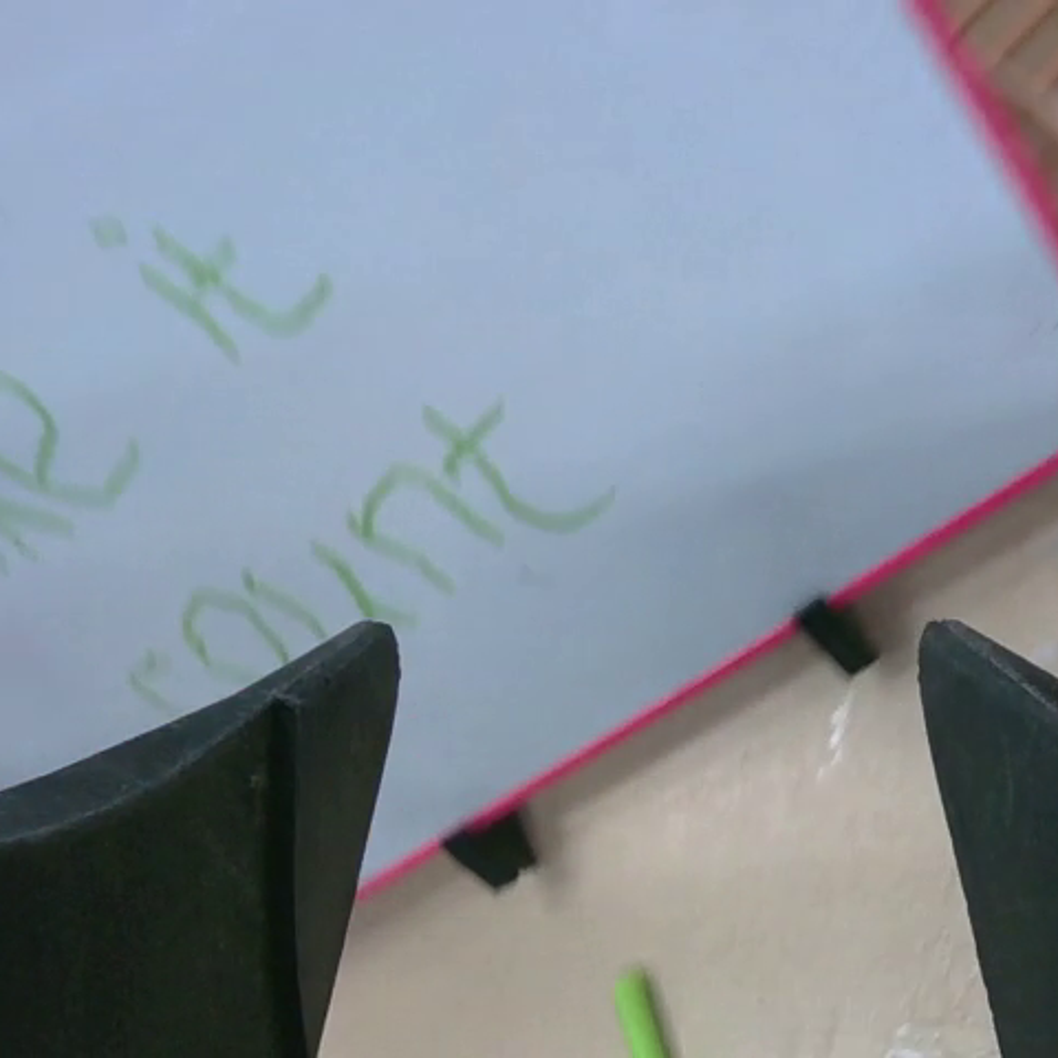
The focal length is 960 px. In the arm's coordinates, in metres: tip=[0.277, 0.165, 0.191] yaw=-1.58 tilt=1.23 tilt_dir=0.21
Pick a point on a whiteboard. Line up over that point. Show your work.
Whiteboard: pixel (497, 325)
Where the gripper would land: (974, 728)
Gap right in the picture ≈ -0.086 m
Gap up in the picture ≈ 0.104 m
Picture right, in the arm's axes = (cos(yaw), sin(yaw)) = (cos(-1.58), sin(-1.58)) = (-0.009, -1.000)
Picture up, in the arm's axes = (-sin(yaw), cos(yaw)) = (1.000, -0.009)
Move = gap right * picture right + gap up * picture up = -0.086 * (-0.009, -1.000) + 0.104 * (1.000, -0.009) = (0.105, 0.085) m
Target = tip + move = (0.277, 0.165) + (0.105, 0.085) = (0.382, 0.250) m
Length of the move = sqrt(0.105^2 + 0.085^2) = 0.135 m
Lined up already (within 0.02 m)? 0.135 >= 0.02, so no
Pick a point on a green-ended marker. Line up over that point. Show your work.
Green-ended marker: pixel (633, 986)
Where the gripper would land: (974, 728)
Gap right in the picture ≈ -0.128 m
Gap up in the picture ≈ -0.087 m
Picture right, in the arm's axes = (cos(yaw), sin(yaw)) = (cos(-1.58), sin(-1.58)) = (-0.009, -1.000)
Picture up, in the arm's axes = (-sin(yaw), cos(yaw)) = (1.000, -0.009)
Move = gap right * picture right + gap up * picture up = -0.128 * (-0.009, -1.000) + (-0.087) * (1.000, -0.009) = (-0.086, 0.129) m
Target = tip + move = (0.277, 0.165) + (-0.086, 0.129) = (0.191, 0.294) m
Length of the move = sqrt((-0.086)^2 + 0.129^2) = 0.155 m
Lined up already (within 0.02 m)? 0.155 >= 0.02, so no
